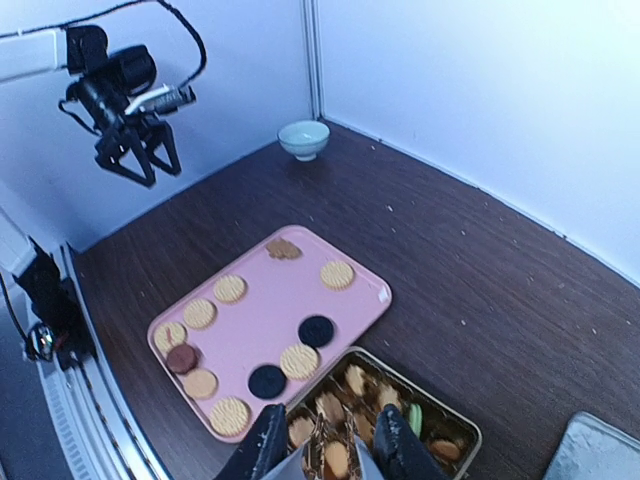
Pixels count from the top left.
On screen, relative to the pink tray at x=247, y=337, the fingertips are lower.
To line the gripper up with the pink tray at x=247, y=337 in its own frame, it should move 10.6 centimetres left and 20.8 centimetres down.
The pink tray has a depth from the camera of 43.2 centimetres.
